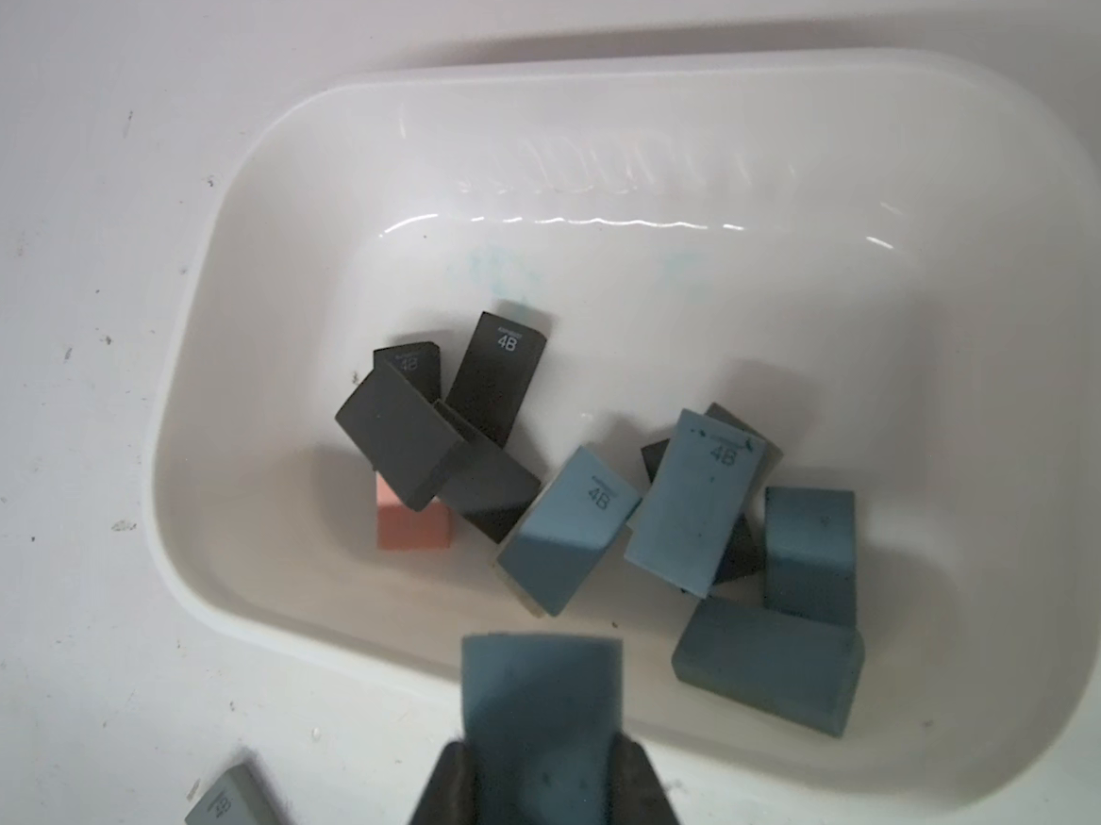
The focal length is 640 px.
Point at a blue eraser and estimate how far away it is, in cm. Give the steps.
Position in the image: (567, 529)
Edges: (520, 592), (612, 471)
Size in pixels = √((612 - 520)² + (592 - 471)²) = 152 px
Real size ≈ 4.5 cm
Depth = focal length × real size / size in pixels = 640 × 4.5 / 152 = 18.9 cm
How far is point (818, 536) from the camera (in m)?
0.185
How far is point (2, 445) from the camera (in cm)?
31.2
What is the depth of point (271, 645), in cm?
17.0
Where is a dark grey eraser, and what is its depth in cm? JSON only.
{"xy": [234, 824], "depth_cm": 22.5}
